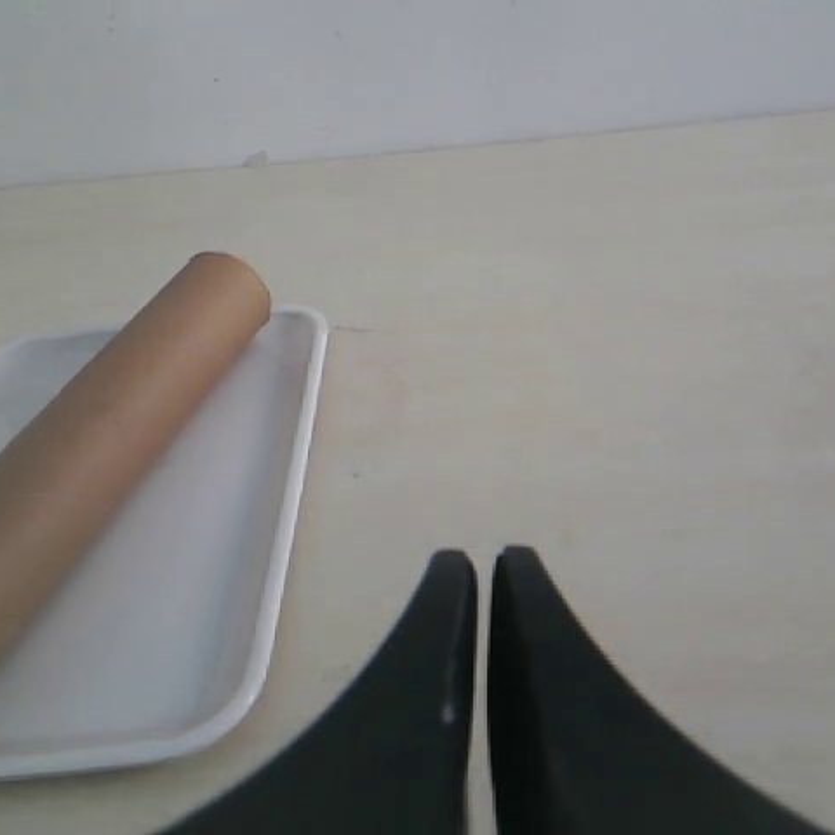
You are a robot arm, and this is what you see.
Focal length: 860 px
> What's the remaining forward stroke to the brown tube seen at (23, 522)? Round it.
about 19cm
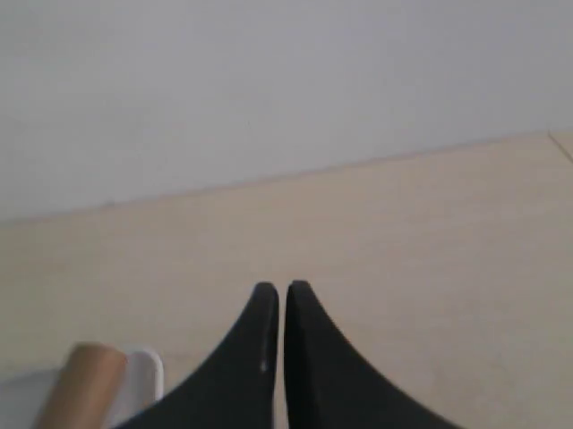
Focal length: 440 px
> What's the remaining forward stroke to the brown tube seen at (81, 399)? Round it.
about 19cm
